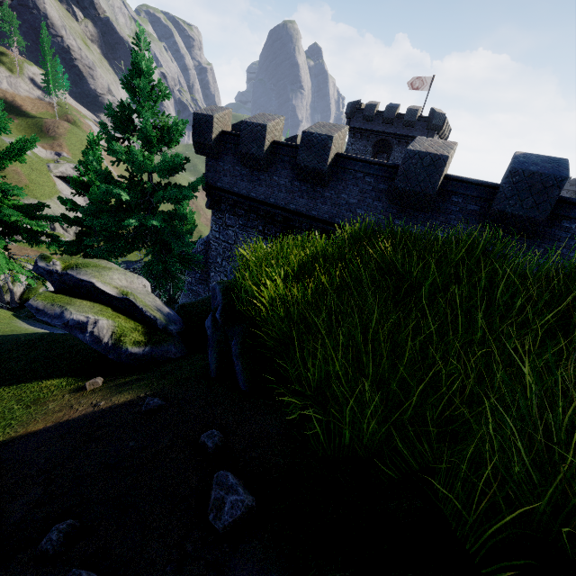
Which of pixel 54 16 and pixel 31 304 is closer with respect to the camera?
pixel 31 304

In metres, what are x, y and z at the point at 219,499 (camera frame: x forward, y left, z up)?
(1.70, 0.41, -1.25)

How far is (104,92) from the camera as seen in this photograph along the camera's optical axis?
77.4 metres

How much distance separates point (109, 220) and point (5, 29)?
82401mm

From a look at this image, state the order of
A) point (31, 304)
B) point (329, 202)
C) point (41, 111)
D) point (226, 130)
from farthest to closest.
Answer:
1. point (41, 111)
2. point (226, 130)
3. point (329, 202)
4. point (31, 304)

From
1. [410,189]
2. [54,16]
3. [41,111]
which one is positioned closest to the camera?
[410,189]

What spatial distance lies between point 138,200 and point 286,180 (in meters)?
6.60

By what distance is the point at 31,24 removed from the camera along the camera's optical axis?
68000 millimetres

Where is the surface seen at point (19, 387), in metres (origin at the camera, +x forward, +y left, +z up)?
(4.45, 4.15, -1.54)

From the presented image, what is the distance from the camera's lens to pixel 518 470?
144cm

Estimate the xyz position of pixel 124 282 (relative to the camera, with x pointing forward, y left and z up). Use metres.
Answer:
(5.75, 3.26, 0.12)

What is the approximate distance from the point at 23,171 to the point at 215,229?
45234 mm

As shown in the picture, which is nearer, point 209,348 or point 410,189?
point 209,348

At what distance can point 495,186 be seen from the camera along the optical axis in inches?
352

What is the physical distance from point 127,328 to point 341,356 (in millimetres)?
3778

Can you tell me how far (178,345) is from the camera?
5.36 meters

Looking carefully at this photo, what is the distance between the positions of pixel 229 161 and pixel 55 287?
1028 centimetres

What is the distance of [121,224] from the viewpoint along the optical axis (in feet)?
41.4

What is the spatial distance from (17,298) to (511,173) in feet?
101

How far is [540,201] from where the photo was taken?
8086mm

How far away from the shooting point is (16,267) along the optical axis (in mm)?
10812

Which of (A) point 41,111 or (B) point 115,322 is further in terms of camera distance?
(A) point 41,111

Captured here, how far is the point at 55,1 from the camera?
73812mm
